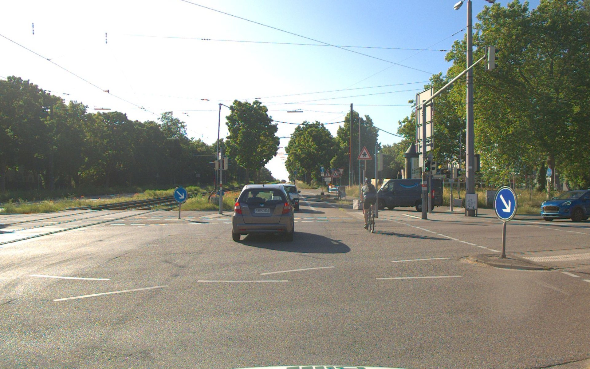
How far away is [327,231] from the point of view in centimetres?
1541

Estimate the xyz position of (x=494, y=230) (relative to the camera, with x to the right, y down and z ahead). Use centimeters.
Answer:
(616, 148, 1567)

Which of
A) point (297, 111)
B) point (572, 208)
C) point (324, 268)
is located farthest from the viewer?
point (297, 111)

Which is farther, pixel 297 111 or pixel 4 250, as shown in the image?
pixel 297 111

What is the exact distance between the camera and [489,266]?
29.7 ft

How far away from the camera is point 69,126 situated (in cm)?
6456

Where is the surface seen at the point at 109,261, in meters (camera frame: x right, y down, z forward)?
(-3.61, 1.45, 9.41)

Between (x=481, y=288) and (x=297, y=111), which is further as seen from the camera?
(x=297, y=111)

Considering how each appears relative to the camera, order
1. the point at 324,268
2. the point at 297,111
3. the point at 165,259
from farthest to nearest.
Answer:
the point at 297,111 > the point at 165,259 > the point at 324,268

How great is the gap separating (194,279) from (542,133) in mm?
38347

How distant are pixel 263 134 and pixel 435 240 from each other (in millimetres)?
34867

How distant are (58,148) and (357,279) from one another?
6417 cm

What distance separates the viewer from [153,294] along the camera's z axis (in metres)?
6.77

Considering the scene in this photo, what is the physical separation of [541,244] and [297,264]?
702 centimetres

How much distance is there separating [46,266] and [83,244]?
327cm

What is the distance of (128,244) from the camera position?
1216 centimetres

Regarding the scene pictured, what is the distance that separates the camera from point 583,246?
12.1 m

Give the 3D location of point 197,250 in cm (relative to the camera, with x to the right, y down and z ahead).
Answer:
(-231, 148, 1116)

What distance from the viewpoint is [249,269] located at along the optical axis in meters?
8.63

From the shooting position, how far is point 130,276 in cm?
796

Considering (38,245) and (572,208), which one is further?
(572,208)

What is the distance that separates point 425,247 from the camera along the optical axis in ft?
38.4

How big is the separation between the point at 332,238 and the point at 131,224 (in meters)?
7.97
